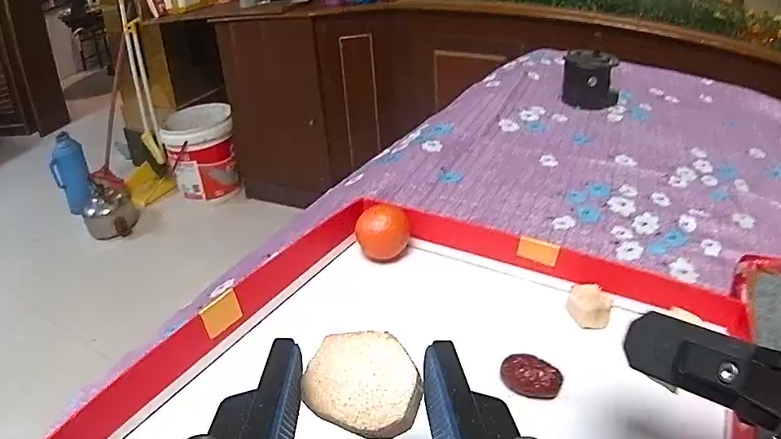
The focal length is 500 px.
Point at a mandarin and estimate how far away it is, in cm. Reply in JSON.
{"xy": [382, 234], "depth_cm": 30.8}
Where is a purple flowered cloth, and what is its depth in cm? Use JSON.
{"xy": [651, 162], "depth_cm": 42.1}
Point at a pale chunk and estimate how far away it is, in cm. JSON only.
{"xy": [588, 306], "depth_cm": 25.3}
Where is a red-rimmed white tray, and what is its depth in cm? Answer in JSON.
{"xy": [285, 275], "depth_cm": 28.8}
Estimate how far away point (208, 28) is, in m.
2.03
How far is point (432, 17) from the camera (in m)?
1.40
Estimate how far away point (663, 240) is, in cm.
31.9
